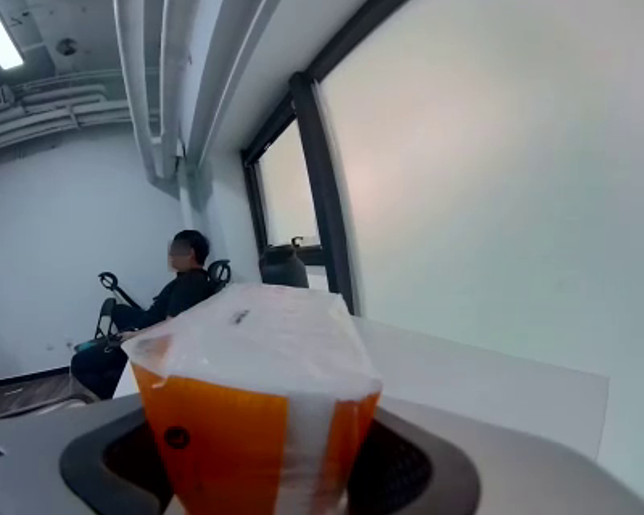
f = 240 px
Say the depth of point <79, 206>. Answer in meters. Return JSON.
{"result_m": 1.8}
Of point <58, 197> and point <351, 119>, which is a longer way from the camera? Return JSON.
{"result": "point <58, 197>"}
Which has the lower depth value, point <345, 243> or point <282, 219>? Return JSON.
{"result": "point <345, 243>"}
